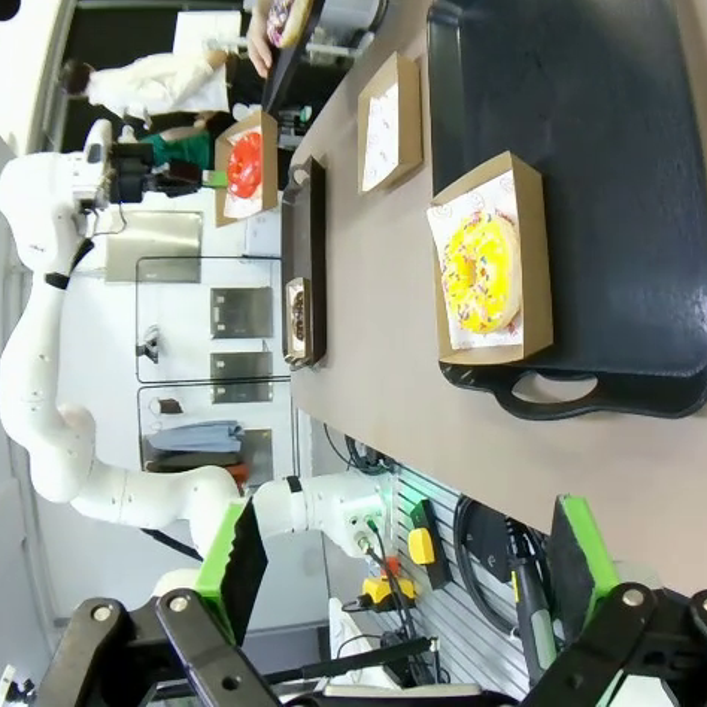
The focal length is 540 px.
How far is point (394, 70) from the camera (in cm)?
57.4
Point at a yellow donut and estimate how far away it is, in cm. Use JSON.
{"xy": [484, 255], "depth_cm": 39.7}
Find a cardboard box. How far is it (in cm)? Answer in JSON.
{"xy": [530, 199], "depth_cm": 36.4}
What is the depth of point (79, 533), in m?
3.88
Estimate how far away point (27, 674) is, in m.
2.90
